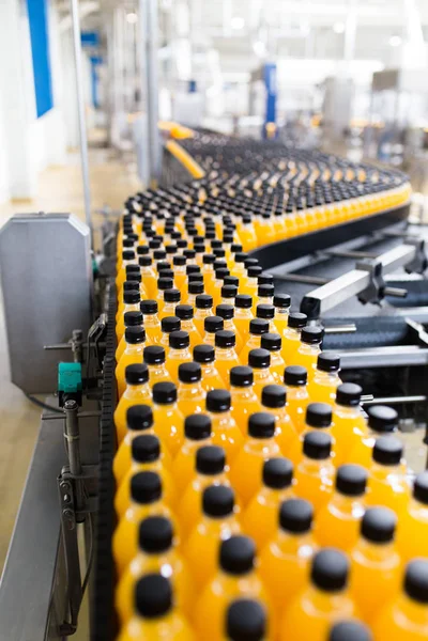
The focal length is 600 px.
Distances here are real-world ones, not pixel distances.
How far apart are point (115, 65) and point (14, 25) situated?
6.58m

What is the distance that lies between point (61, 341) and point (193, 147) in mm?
4087

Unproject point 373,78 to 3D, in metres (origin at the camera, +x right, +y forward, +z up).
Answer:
(2.14, 8.05, 3.24)

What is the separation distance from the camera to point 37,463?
186 centimetres

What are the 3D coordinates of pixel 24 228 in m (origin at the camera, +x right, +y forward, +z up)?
(-0.76, 2.40, 0.37)

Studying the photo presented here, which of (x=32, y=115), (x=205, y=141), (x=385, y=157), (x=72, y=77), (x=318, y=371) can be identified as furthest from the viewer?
(x=72, y=77)

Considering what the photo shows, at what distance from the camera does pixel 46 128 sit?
13.3 m

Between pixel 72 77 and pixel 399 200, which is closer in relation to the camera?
pixel 399 200

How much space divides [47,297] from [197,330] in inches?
47.1

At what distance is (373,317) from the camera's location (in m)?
2.28

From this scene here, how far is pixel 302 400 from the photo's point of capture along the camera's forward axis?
1149 millimetres

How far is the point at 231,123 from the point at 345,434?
52.0 feet

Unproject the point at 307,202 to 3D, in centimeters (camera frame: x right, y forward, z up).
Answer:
(46, 296, 58)

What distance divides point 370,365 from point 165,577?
150 centimetres

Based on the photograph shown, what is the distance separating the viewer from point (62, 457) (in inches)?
73.9

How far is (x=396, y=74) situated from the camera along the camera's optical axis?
23.8 feet

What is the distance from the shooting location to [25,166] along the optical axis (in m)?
9.19

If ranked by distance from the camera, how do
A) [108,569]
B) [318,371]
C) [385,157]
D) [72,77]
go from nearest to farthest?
[108,569]
[318,371]
[385,157]
[72,77]

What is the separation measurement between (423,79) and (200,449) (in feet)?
24.8

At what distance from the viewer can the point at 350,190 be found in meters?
3.32

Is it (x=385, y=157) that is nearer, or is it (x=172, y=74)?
(x=385, y=157)

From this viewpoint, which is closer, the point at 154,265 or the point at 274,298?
the point at 274,298

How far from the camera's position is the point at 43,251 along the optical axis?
2.44 m
